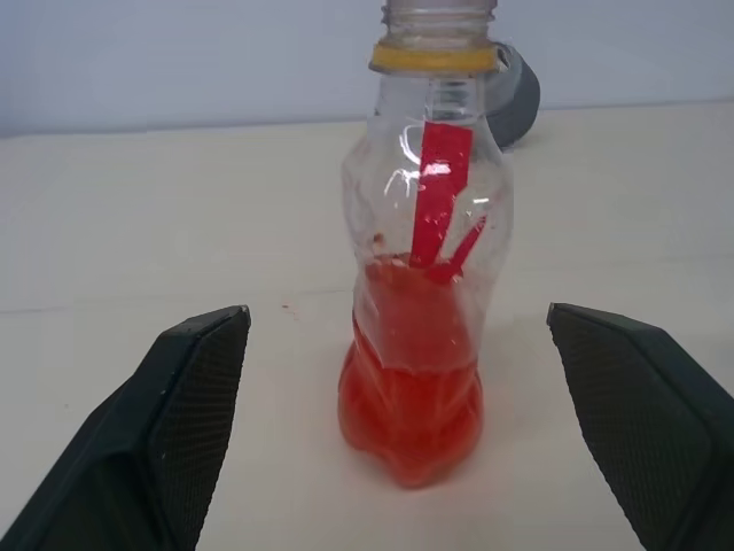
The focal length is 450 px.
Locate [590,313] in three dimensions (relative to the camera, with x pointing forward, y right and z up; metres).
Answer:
(0.091, 0.045, -0.007)

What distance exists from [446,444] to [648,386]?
0.109 metres

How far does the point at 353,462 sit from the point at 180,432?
13.1cm

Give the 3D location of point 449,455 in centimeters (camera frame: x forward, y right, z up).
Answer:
(16.8, 3.1, -6.6)

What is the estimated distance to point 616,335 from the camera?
7.8 cm

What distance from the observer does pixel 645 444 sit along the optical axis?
0.069 meters

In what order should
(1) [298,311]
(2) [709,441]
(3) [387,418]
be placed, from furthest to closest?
(1) [298,311] > (3) [387,418] > (2) [709,441]

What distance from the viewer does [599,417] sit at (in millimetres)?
82

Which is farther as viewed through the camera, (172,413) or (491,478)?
(491,478)

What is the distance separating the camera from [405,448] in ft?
0.533

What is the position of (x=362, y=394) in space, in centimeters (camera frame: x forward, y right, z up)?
(16.4, -0.1, -4.2)

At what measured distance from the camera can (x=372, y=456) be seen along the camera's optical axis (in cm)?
18.5

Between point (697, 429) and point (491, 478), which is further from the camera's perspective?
point (491, 478)

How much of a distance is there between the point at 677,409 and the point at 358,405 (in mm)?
117

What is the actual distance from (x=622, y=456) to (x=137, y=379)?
0.257ft

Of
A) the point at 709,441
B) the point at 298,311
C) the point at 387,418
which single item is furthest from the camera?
the point at 298,311

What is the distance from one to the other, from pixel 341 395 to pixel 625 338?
122 mm

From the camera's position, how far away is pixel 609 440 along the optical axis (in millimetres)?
78

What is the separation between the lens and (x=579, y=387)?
0.295ft

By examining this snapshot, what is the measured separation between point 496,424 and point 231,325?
0.143 m

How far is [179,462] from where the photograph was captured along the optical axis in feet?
0.214

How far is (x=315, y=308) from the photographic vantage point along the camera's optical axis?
26.3 centimetres

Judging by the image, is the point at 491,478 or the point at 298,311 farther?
the point at 298,311
